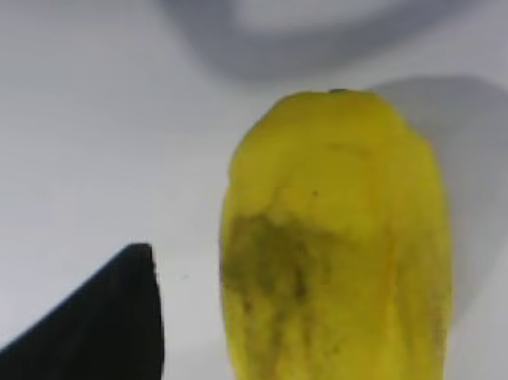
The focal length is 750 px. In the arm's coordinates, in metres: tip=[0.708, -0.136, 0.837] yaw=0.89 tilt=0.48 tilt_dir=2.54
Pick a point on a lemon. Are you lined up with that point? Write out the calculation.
Lemon: at (336, 230)
Where the gripper would land: (345, 285)
Gap right in the image ≈ -0.001 m
Gap up in the image ≈ 0.009 m
Image right, in the arm's axes = (cos(yaw), sin(yaw)) = (cos(0.89), sin(0.89)) = (0.629, 0.777)
Image up, in the arm's axes = (-sin(yaw), cos(yaw)) = (-0.777, 0.629)
Move = gap right · image right + gap up · image up = -0.001 · (0.629, 0.777) + 0.009 · (-0.777, 0.629) = (-0.008, 0.005) m
Target = tip + move = (0.708, -0.136) + (-0.008, 0.005) = (0.700, -0.131) m
Distance to move = √((-0.008)² + 0.005²) = 0.009 m
Lined up (within 0.02 m)? 0.009 < 0.02, so yes
